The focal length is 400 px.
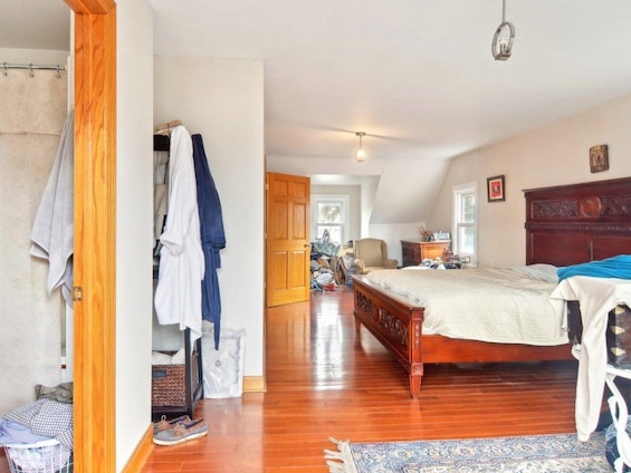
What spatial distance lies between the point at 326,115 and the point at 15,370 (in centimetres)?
332

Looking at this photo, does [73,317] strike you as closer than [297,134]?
Yes

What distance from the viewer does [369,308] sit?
408 centimetres

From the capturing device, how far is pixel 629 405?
2.31 meters

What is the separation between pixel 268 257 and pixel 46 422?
4060 millimetres

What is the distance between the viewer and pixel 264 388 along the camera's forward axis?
2901mm

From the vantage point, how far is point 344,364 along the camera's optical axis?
11.4 feet

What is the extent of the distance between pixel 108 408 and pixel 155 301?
2.33ft

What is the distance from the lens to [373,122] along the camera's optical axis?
4447 millimetres

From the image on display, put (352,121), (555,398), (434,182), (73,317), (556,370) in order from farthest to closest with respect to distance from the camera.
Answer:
(434,182) > (352,121) > (556,370) > (555,398) > (73,317)

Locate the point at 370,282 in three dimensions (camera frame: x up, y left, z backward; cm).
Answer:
(-48, -57, -418)

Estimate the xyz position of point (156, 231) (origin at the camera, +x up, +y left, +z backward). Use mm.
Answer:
(32, 982, -2456)

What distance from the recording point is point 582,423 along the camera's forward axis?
159 cm

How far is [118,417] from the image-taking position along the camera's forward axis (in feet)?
5.76

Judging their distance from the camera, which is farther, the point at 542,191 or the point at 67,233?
the point at 542,191

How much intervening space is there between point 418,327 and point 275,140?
3.33m

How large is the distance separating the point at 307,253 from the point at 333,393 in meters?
3.63

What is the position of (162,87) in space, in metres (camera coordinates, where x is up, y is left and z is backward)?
(1.05, 1.08, -2.76)

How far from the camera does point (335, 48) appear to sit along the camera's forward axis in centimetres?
261

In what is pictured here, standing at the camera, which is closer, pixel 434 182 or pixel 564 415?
pixel 564 415

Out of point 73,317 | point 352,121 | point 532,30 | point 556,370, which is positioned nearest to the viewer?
point 73,317

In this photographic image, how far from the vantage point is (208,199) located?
8.42ft

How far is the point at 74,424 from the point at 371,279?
3061 millimetres
